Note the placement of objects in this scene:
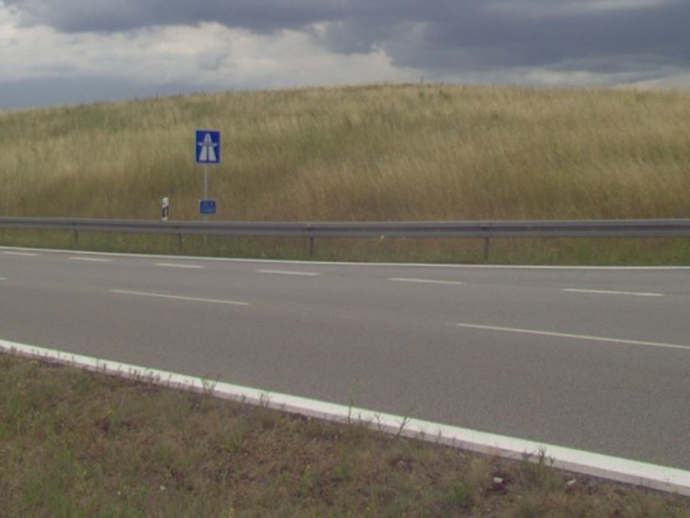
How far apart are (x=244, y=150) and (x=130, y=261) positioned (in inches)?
673

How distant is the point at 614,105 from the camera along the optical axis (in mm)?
37468

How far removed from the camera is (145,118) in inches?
2030

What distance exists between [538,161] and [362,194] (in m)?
5.58

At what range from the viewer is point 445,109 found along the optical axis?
136ft

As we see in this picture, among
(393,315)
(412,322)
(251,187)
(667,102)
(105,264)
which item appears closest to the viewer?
(412,322)

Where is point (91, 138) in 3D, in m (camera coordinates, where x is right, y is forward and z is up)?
(-13.05, 47.00, 6.03)

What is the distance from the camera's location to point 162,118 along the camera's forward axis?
5074 cm

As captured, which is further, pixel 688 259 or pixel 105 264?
pixel 105 264

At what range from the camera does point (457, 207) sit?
79.7ft

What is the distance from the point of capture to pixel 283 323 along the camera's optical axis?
999 cm

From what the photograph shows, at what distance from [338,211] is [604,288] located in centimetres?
1350

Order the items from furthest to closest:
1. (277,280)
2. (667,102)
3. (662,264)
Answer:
(667,102), (662,264), (277,280)

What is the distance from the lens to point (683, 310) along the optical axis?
10.8 meters

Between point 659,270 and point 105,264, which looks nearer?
point 659,270

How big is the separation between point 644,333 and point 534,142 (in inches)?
851

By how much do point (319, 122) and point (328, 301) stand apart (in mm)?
29618

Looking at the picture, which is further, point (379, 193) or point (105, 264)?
point (379, 193)

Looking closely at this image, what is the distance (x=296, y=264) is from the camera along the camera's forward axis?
62.6ft

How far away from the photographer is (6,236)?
29.8 meters

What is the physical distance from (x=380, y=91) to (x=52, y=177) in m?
25.4

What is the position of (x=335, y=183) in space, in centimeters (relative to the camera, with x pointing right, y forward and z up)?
(-31, 2763, 220)

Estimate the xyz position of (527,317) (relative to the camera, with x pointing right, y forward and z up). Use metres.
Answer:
(1.98, 10.42, -0.61)
